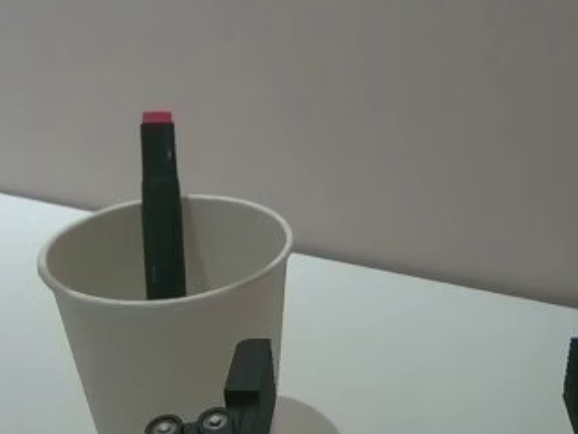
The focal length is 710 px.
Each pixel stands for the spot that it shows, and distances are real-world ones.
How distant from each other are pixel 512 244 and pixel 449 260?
0.146ft

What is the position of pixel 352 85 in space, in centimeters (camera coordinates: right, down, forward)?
(4.0, -8.2, 43.8)

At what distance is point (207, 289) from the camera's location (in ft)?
1.022

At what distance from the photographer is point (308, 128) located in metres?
0.464

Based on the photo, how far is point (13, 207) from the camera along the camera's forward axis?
1.949 ft

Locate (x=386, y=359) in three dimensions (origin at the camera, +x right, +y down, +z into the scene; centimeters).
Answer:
(5.3, 7.7, 38.3)

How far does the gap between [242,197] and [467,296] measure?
17.4 centimetres

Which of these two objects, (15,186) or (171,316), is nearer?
(171,316)

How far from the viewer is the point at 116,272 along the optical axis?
11.44 inches

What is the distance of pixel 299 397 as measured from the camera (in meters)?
0.358

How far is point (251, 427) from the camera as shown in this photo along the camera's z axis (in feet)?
0.508

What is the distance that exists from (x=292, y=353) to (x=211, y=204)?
13.1 centimetres

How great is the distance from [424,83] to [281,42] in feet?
0.315

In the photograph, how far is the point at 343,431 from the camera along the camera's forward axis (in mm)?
332

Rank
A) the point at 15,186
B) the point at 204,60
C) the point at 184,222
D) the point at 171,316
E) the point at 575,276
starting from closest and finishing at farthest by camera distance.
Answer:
the point at 171,316, the point at 184,222, the point at 575,276, the point at 204,60, the point at 15,186

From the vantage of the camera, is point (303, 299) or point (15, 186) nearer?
point (303, 299)

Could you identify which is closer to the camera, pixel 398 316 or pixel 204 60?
pixel 398 316

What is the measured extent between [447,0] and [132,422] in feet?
0.905

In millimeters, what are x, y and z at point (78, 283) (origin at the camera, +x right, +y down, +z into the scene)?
(-76, 24, 271)

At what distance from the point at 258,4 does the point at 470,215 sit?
187 millimetres

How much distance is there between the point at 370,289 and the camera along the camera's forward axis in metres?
0.457

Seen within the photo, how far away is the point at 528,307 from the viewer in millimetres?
425

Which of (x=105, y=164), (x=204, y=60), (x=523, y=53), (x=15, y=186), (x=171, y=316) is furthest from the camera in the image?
(x=15, y=186)
